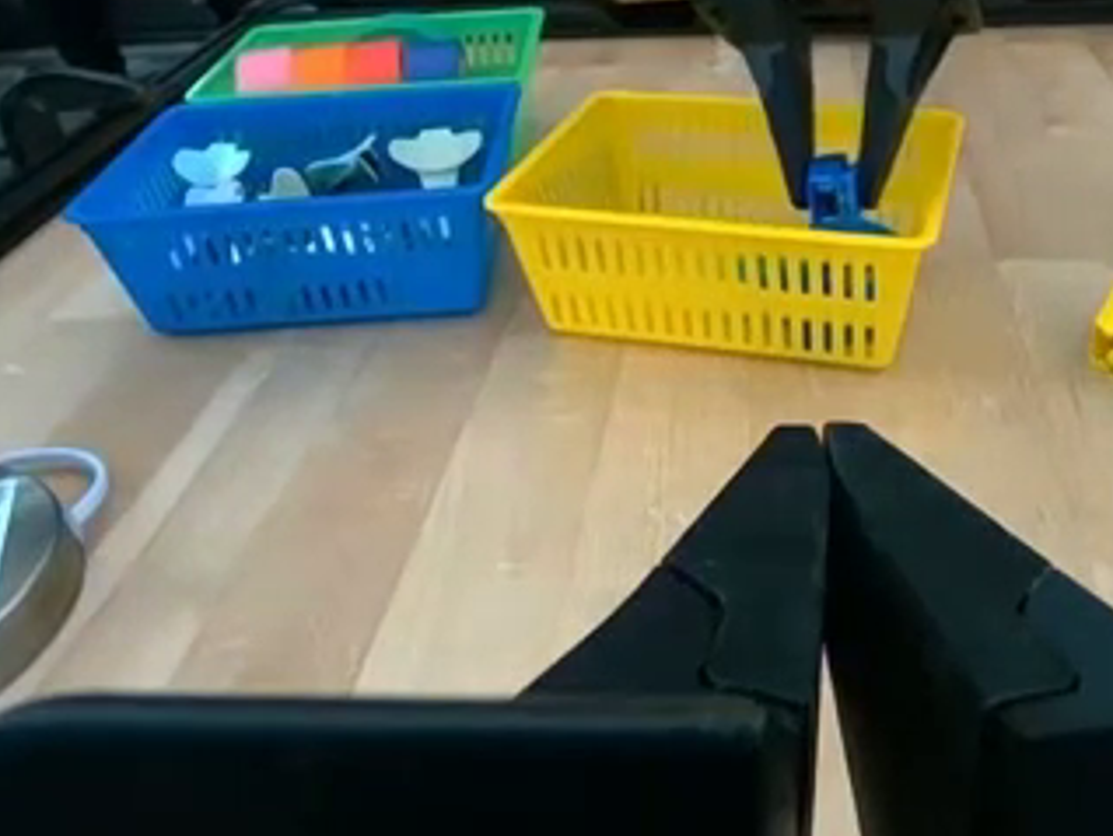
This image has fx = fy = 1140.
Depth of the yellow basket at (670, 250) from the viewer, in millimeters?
roughly 368 millimeters
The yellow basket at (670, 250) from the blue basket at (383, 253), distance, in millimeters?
roughly 112 millimeters
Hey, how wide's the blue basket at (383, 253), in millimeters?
roughly 140 millimeters
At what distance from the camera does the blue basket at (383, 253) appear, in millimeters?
roughly 408 millimeters
